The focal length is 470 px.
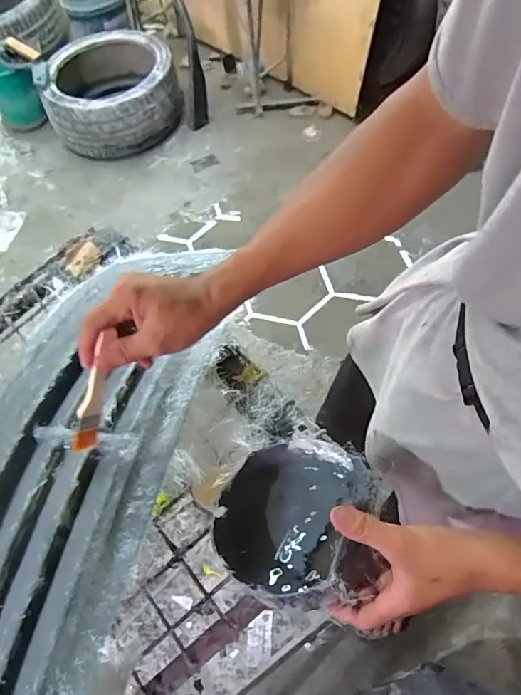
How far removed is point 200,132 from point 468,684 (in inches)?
87.44

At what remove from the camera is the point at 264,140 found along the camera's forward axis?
88.25 inches

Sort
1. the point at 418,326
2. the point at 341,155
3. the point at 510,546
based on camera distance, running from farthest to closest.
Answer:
1. the point at 418,326
2. the point at 341,155
3. the point at 510,546

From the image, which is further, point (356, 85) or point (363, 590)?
point (356, 85)

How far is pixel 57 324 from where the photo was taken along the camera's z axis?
669 millimetres

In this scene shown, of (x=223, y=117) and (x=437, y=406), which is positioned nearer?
(x=437, y=406)

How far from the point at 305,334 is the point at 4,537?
1.257 meters

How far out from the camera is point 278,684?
1.028m

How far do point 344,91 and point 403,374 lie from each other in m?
2.025

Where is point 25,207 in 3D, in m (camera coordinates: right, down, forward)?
(-0.987, -0.554, 2.071)

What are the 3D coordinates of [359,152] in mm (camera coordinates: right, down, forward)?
(78, -150, 421)

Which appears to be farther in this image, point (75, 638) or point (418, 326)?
point (418, 326)

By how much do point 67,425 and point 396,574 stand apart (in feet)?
1.246

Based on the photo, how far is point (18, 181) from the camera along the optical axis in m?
2.173

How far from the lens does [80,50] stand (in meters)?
2.268

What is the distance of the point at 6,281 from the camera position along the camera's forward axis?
1792mm

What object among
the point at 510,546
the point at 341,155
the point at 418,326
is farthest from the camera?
the point at 418,326

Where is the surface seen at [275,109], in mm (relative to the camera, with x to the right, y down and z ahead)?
(54, -1002, 2313)

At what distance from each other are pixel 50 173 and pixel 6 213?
257 mm

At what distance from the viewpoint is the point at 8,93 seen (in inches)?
85.07

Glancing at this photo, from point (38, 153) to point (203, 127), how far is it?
0.741 m

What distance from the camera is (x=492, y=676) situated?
3.297 feet

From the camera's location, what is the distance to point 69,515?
0.450 m
